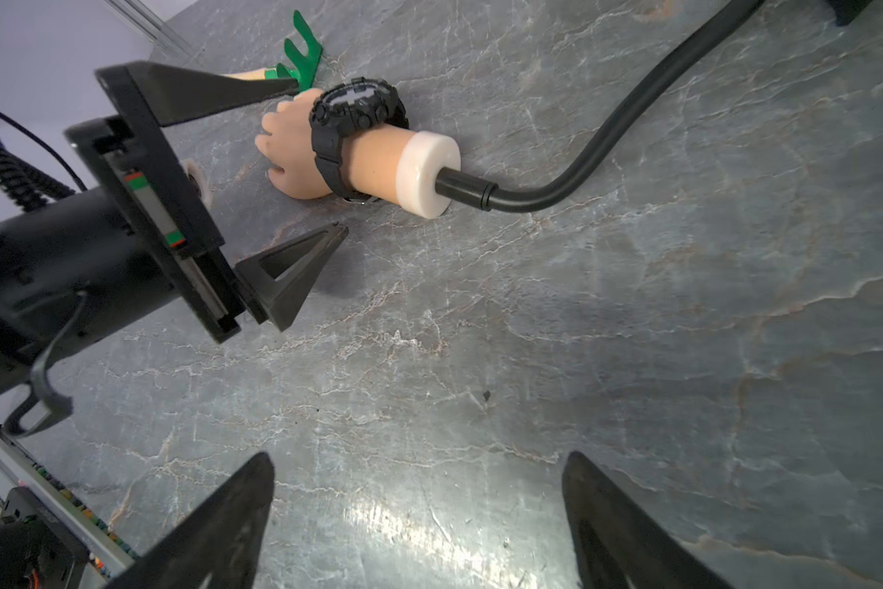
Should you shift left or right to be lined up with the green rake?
Left.

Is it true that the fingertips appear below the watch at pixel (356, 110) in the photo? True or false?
True.

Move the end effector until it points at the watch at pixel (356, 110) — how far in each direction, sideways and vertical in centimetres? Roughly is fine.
Left: 4 centimetres, up: 9 centimetres.

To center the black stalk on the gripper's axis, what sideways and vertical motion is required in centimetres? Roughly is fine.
Right: 10 centimetres, up: 8 centimetres.

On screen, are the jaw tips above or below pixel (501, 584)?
Above.

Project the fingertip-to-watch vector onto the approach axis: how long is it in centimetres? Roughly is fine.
About 16 centimetres.

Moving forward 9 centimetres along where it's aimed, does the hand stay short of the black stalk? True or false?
True.

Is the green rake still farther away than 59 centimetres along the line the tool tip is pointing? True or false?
False.

